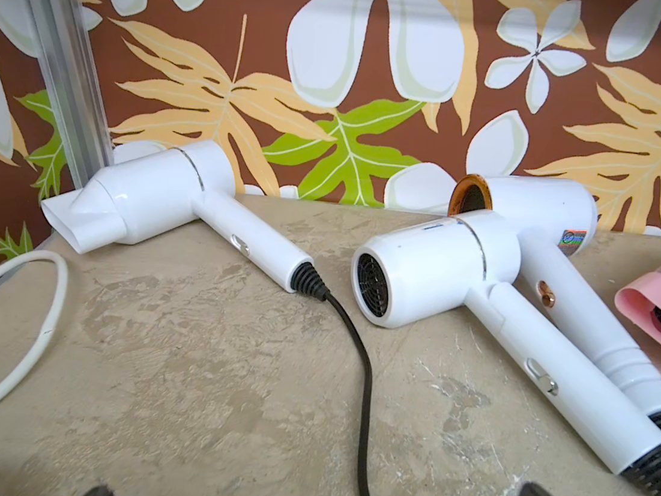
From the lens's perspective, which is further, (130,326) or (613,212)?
(613,212)

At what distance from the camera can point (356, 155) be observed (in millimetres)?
498

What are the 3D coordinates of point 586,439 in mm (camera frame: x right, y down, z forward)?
(148, 104, 230)

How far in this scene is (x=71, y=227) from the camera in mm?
315

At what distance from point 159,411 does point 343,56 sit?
373mm

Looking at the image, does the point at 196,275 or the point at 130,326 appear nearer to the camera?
the point at 130,326

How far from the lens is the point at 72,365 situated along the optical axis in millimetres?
253

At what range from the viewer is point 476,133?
1.570 ft

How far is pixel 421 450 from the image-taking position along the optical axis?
0.227 metres

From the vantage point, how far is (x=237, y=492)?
0.649 feet

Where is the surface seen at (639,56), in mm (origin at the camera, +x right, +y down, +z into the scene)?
(313, -179, 434)

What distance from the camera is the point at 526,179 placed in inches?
14.77

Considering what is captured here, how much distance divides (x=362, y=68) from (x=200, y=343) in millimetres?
323

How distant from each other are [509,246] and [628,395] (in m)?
0.116

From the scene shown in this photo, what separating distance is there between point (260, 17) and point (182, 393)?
36.1 cm

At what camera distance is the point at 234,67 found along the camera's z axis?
1.504 ft

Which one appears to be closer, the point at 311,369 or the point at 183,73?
the point at 311,369
